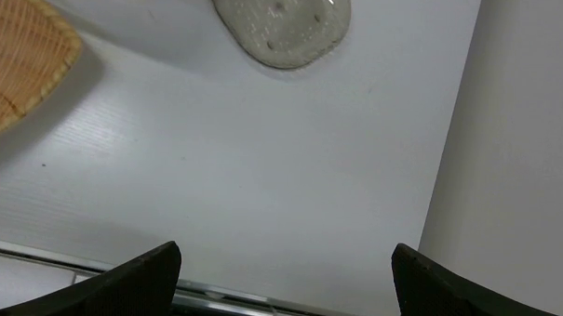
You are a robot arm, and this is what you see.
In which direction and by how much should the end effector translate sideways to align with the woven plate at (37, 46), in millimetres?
213mm left or so.
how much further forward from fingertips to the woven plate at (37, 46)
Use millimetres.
It's 209mm.
